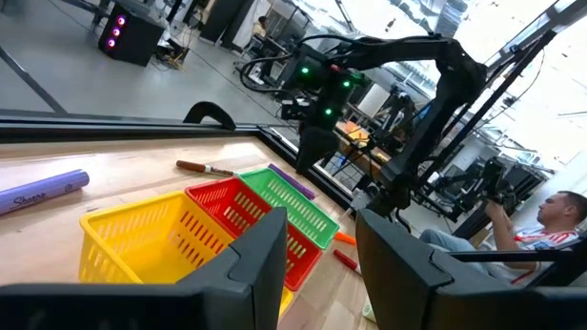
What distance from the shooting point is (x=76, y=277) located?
0.240 metres

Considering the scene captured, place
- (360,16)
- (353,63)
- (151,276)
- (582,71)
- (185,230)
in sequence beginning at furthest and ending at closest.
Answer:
(360,16), (582,71), (353,63), (185,230), (151,276)

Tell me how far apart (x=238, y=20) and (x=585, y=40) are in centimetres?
409.8

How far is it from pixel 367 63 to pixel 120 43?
3220 millimetres

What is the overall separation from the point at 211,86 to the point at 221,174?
4.066 meters

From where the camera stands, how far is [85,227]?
207mm

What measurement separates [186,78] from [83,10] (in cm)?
123.7

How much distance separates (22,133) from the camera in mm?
314

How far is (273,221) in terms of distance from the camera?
9.2 cm

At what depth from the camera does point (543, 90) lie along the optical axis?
11.316 feet

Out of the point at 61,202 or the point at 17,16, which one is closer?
the point at 61,202

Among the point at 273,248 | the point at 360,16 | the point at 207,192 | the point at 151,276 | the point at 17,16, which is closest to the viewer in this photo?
the point at 273,248

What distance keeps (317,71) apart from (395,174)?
307 millimetres

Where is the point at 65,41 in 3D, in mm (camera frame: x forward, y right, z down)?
(2796, -2041, -1104)

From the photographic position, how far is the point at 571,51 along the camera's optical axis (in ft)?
10.599

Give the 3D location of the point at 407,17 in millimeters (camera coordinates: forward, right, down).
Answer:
(3986, 1480, -1910)

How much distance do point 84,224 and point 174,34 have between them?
4.340 metres

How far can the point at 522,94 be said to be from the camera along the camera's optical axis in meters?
3.493

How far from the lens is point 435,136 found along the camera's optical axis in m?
0.664

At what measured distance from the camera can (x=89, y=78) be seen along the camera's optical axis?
2.478 metres

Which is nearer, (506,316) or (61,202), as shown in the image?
(506,316)

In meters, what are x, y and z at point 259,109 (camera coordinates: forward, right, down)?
(4.540, -0.490, -0.812)

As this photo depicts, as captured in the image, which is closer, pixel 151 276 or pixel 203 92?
pixel 151 276
